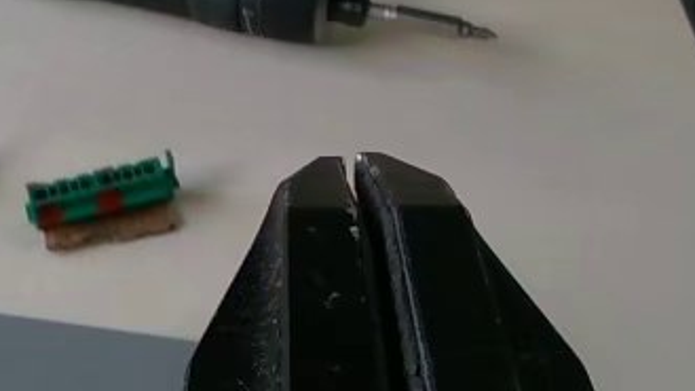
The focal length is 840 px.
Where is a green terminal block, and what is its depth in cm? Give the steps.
Position in the image: (110, 191)
Opposite edges: (26, 211), (176, 176)
Apparent size = √((176 - 26)² + (211 - 176)²) = 154 px
Real size ≈ 4.8 cm
Distance from the camera = focal length × real size / apparent size = 840 × 4.8 / 154 = 26.2 cm
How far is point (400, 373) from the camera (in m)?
0.063
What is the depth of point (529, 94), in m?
0.330
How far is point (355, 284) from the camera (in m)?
0.069
